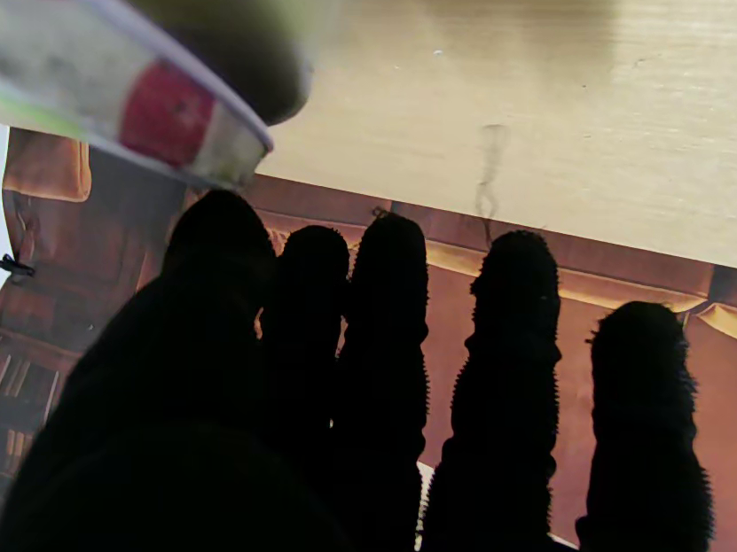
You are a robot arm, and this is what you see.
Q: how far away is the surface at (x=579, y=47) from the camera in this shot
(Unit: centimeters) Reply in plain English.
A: 17.5 cm.
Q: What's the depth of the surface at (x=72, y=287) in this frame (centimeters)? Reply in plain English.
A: It's roughly 83.0 cm from the lens.
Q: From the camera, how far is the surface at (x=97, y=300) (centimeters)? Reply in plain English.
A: Depth: 81.9 cm.
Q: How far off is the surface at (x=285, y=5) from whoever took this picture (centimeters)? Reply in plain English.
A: It's roughly 19.0 cm from the lens.
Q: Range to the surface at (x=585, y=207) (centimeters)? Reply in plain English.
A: Approximately 37.9 cm.
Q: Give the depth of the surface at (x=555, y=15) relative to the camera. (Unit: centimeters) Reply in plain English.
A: It's about 16.0 cm away.
